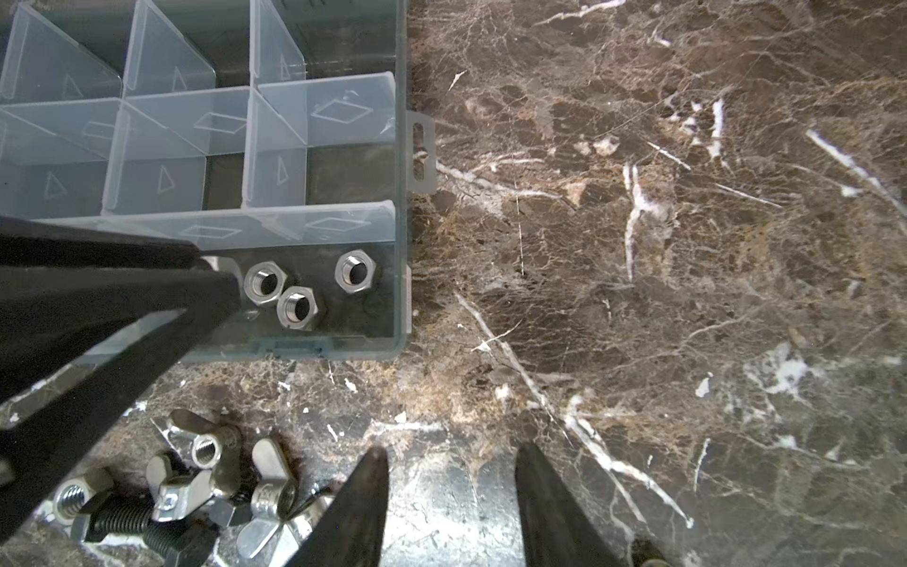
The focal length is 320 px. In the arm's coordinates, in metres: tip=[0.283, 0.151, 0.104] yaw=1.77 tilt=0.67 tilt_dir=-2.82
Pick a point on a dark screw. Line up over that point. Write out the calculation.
Dark screw: at (108, 514)
Where the gripper would land: (465, 406)
Offset right in the picture ≈ -0.200 m
Offset up in the picture ≈ -0.054 m
Picture right, in the arm's axes = (cos(yaw), sin(yaw)) = (cos(1.77), sin(1.77)) = (-0.198, 0.980)
Picture up, in the arm's axes = (-sin(yaw), cos(yaw)) = (-0.980, -0.198)
Move = offset right × picture right + offset up × picture up = -0.200 × (-0.198, 0.980) + (-0.054) × (-0.980, -0.198) = (0.093, -0.185) m
Target = tip + move = (0.283, 0.151) + (0.093, -0.185) = (0.376, -0.034) m
Distance to move = √(0.093² + (-0.185)²) = 0.207 m
Lined up already (within 0.02 m)? 0.207 ≥ 0.02, so no
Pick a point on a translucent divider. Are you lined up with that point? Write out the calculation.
Translucent divider: at (335, 111)
Where the gripper would land: (465, 406)
Offset right in the picture ≈ -0.071 m
Offset up in the picture ≈ 0.157 m
Picture right, in the arm's axes = (cos(yaw), sin(yaw)) = (cos(1.77), sin(1.77)) = (-0.198, 0.980)
Picture up, in the arm's axes = (-sin(yaw), cos(yaw)) = (-0.980, -0.198)
Move = offset right × picture right + offset up × picture up = -0.071 × (-0.198, 0.980) + 0.157 × (-0.980, -0.198) = (-0.140, -0.101) m
Target = tip + move = (0.283, 0.151) + (-0.140, -0.101) = (0.143, 0.050) m
Distance to move = √((-0.140)² + (-0.101)²) = 0.173 m
Lined up (within 0.02 m)? 0.173 ≥ 0.02, so no
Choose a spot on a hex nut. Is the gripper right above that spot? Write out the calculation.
Hex nut: at (266, 278)
Where the gripper would land: (465, 406)
Offset right in the picture ≈ -0.123 m
Offset up in the picture ≈ 0.072 m
Picture right, in the arm's axes = (cos(yaw), sin(yaw)) = (cos(1.77), sin(1.77)) = (-0.198, 0.980)
Picture up, in the arm's axes = (-sin(yaw), cos(yaw)) = (-0.980, -0.198)
Move = offset right × picture right + offset up × picture up = -0.123 × (-0.198, 0.980) + 0.072 × (-0.980, -0.198) = (-0.046, -0.135) m
Target = tip + move = (0.283, 0.151) + (-0.046, -0.135) = (0.237, 0.016) m
Distance to move = √((-0.046)² + (-0.135)²) = 0.143 m
Lined up (within 0.02 m)? 0.143 ≥ 0.02, so no
